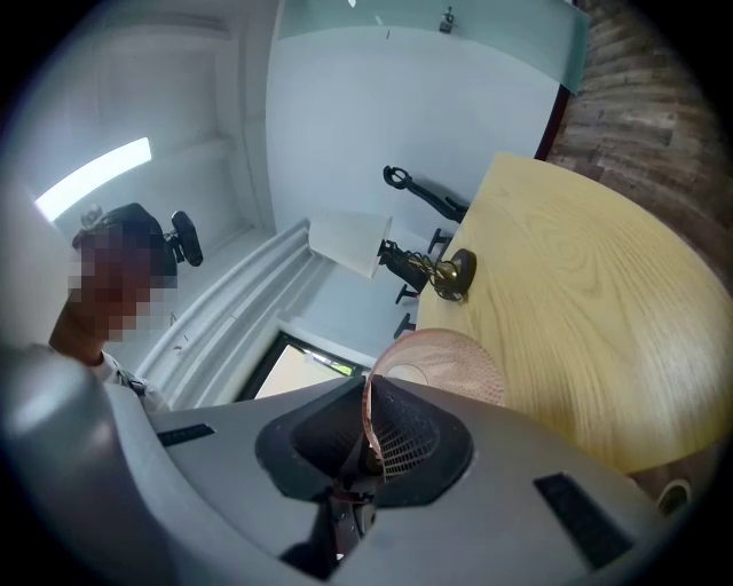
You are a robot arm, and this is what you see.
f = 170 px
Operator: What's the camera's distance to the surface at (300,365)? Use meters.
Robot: Depth: 1.687m.
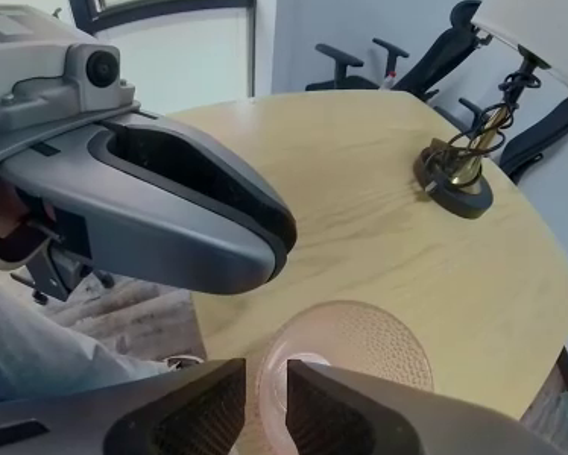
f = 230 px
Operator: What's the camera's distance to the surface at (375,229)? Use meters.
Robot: Depth: 0.246m.
